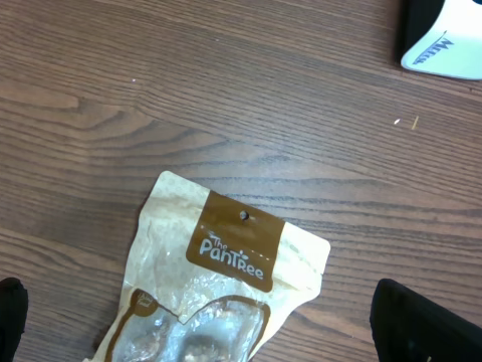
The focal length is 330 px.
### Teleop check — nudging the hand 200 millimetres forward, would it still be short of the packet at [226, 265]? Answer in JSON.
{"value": false}

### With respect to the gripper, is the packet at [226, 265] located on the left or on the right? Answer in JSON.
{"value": "right"}

